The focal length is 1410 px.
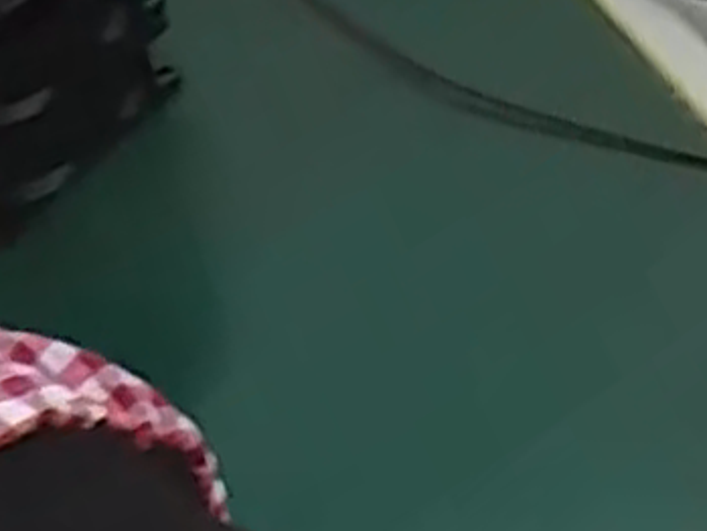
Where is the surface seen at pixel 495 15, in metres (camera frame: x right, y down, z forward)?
(0.054, -0.096, 0.537)

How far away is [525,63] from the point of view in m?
0.56

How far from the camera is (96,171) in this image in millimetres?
405

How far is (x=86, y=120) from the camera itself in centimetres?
39.3

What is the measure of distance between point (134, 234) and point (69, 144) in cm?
5.9

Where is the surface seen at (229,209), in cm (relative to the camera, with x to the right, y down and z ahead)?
(-4.1, -1.8, 46.9)

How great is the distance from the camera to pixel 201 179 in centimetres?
44.8

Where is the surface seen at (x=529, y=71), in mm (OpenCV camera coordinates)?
(70, -77, 559)

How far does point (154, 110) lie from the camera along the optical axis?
0.42 meters

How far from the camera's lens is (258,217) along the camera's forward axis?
0.48 m

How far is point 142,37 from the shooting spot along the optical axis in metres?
0.40

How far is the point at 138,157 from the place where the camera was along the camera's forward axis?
16.36 inches

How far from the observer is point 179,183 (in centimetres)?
44.1

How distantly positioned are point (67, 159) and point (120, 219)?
44 mm
